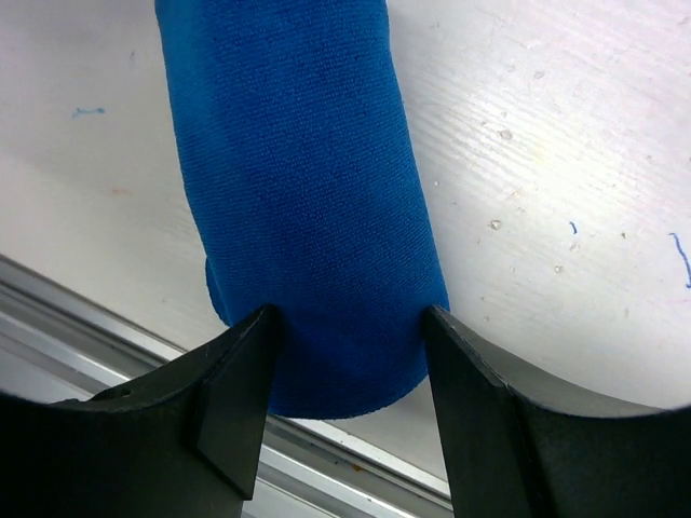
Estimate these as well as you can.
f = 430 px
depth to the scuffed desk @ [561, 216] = 17.0cm
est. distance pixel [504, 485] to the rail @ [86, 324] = 20.6cm
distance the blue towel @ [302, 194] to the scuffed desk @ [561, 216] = 10.6cm
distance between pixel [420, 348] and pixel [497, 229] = 6.1cm
